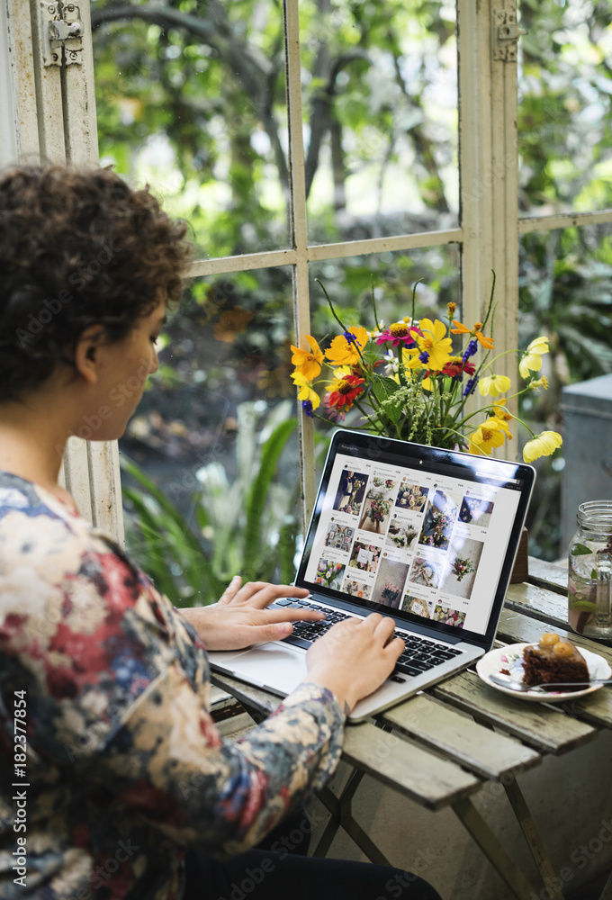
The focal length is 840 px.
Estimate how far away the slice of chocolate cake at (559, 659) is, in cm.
113.1
